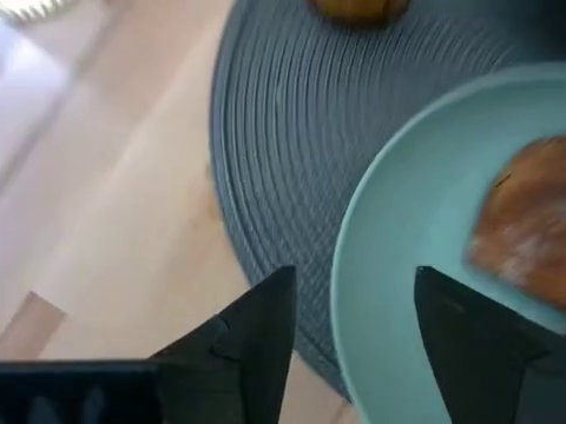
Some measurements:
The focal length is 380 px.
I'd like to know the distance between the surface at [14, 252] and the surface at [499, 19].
0.283 meters
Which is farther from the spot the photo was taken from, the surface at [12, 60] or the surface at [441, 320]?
the surface at [12, 60]
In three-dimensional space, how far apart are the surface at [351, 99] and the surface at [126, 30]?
0.131 meters
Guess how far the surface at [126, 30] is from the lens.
0.220 meters
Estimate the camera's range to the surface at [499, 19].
0.194 meters
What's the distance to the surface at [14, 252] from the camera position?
0.209 meters
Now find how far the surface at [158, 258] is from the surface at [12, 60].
0.140 meters
